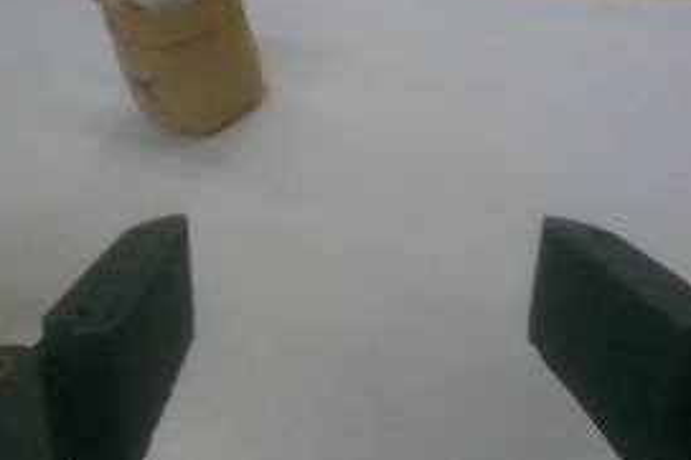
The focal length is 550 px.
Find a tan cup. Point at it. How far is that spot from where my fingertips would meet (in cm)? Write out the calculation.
Where the fingertips would meet: at (355, 256), depth ≈ 11.2 cm
Tan cup: at (186, 54), depth ≈ 27.8 cm
Forward = object depth − fingertip depth = 27.8 − 11.2 = 16.6 cm
Right of the fingertips ≈ -7.2 cm
Down from the fingertips ≈ -9.0 cm
Distance = √(forward² + right² + down²) = √(16.6² + (-7.2)² + (-9.0)²) = 20.2 cm
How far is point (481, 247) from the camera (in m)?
0.227
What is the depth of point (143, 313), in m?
0.076
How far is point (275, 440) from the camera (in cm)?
18.3
